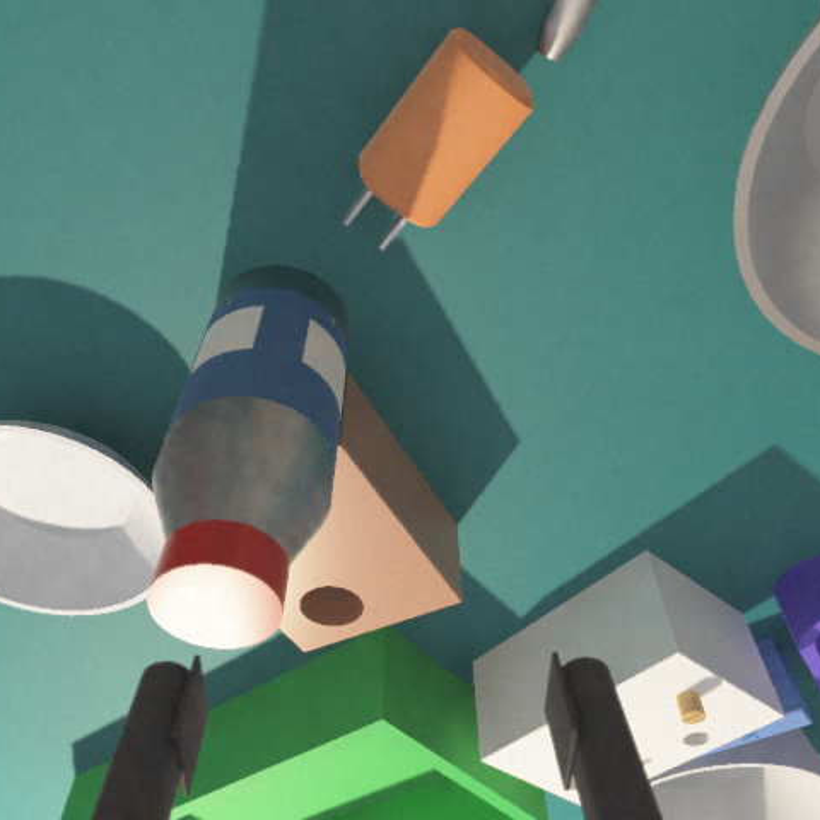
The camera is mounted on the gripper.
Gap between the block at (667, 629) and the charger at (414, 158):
0.19 m
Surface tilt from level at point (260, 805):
0 degrees
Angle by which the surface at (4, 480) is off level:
0 degrees
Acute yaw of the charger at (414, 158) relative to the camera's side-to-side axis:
52 degrees
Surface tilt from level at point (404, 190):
2 degrees
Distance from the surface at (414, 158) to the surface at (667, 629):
0.21 m
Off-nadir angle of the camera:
38 degrees
